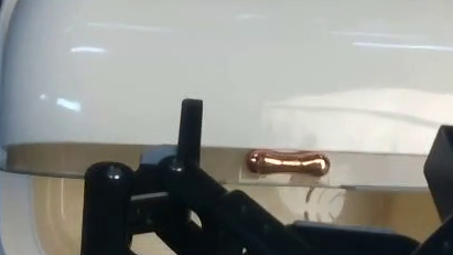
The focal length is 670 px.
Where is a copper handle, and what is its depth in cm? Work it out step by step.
Pixel: (262, 160)
Edge pixels: (247, 161), (329, 164)
Apparent span = √((329 − 247)² + (164 − 161)²) = 82 px
Physical span ≈ 4.3 cm
Distance from the camera = focal length × physical span ÷ apparent span = 670 × 4.3 ÷ 82 = 35.1 cm
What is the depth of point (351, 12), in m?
0.36
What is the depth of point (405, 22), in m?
0.36
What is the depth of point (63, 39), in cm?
34.6
